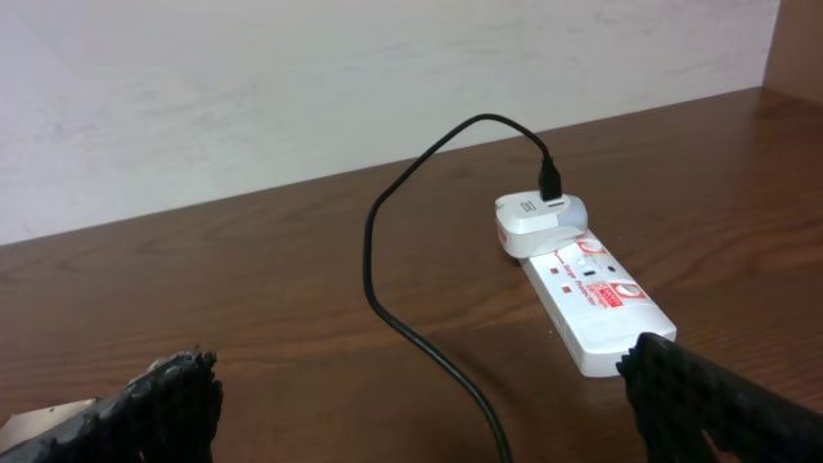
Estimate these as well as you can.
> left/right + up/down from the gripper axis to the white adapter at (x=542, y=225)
right: 10.3 cm and down: 6.1 cm
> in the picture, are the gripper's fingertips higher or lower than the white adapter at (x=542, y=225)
lower
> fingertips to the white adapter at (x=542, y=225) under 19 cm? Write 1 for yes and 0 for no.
0
